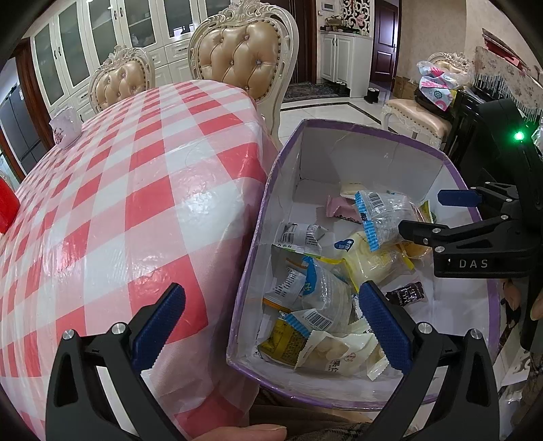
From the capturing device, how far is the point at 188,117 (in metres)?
0.30

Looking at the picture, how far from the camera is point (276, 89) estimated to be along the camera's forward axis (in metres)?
0.68

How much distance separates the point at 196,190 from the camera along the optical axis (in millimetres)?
181

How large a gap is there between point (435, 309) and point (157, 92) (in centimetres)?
92.3

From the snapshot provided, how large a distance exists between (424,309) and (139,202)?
368mm

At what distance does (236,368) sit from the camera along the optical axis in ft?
0.34

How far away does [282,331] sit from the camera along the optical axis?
19.7cm

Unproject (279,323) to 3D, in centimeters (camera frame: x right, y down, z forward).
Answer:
(0.7, 10.3, 20.4)

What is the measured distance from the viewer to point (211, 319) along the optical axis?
12.5 centimetres

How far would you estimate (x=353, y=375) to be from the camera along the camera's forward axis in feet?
0.55

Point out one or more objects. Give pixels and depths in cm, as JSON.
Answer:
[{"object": "yellow cake pack", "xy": [370, 258], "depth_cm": 21.3}, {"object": "purple-rimmed white cardboard box", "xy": [268, 190], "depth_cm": 19.1}, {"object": "red-and-white checked cloth", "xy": [136, 190], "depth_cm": 19.3}]

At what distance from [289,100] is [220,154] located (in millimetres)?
2544

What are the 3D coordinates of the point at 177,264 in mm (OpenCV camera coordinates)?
(-67, 27, 135)

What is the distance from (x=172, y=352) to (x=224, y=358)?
48 mm

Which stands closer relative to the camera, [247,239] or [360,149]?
[247,239]

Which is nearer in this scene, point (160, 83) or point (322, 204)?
point (322, 204)

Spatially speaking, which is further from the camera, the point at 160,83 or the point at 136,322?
the point at 160,83

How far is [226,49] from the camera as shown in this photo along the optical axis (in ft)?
2.00
